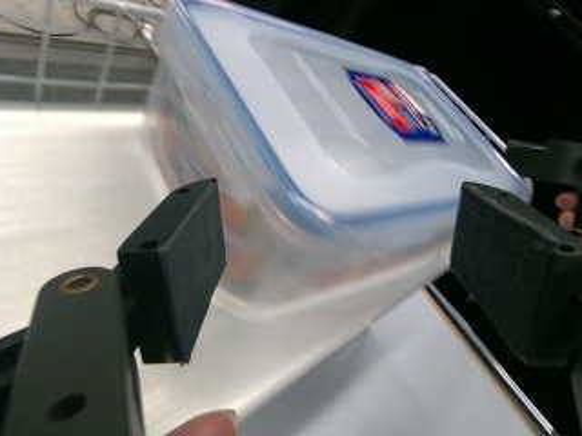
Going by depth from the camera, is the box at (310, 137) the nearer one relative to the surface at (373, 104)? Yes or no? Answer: Yes
